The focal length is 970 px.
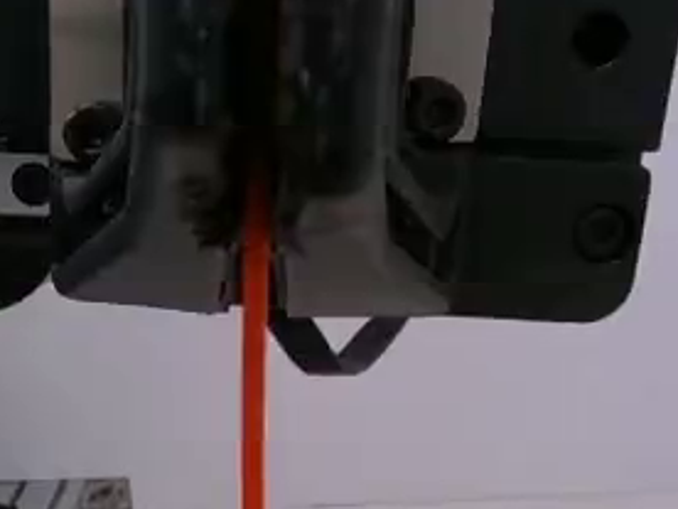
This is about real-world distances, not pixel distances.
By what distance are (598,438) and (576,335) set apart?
3.98 inches

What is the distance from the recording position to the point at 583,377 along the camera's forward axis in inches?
32.84

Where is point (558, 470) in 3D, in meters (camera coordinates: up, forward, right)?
(-0.193, 0.859, 0.195)

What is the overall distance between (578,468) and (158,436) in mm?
375

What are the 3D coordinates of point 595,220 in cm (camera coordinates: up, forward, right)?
(0.4, 12.4, 3.2)

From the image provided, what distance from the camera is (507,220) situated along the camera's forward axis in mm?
121

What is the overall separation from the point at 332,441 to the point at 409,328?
0.12 meters

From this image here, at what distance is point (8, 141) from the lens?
5.29 inches

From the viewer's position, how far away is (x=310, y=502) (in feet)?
2.85

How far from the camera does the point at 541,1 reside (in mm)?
120

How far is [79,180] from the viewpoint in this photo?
107mm

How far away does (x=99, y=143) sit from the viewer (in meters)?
0.11

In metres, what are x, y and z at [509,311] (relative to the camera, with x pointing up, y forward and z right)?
(-0.007, 0.124, 0.021)

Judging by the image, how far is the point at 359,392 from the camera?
2.740 ft

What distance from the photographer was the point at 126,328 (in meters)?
0.82
